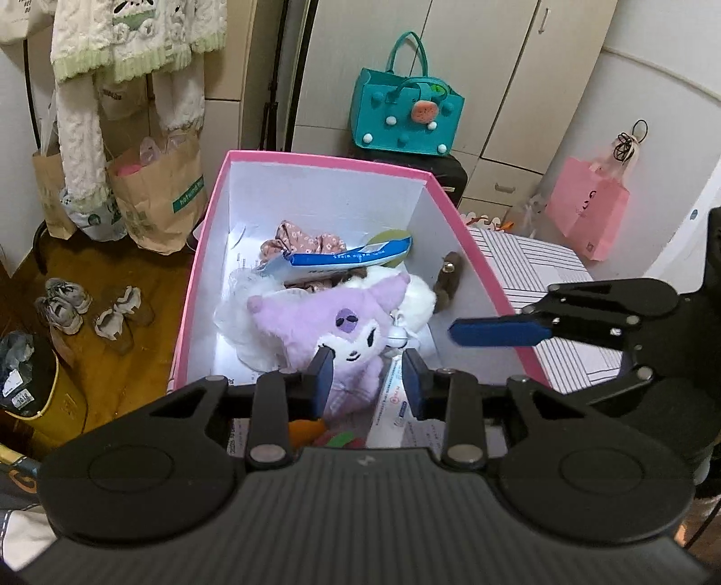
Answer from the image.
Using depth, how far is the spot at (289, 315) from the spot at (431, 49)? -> Close to 39.3 in.
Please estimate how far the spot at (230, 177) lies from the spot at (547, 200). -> Just about 50.2 in.
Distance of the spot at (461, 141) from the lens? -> I'd say 43.1 in.
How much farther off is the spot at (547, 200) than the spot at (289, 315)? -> Just about 39.5 in.
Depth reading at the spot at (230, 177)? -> 11.4 in from the camera.
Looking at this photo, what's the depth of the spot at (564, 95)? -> 37.8 in or so.
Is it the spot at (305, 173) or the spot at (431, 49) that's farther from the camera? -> The spot at (431, 49) is the farther one.
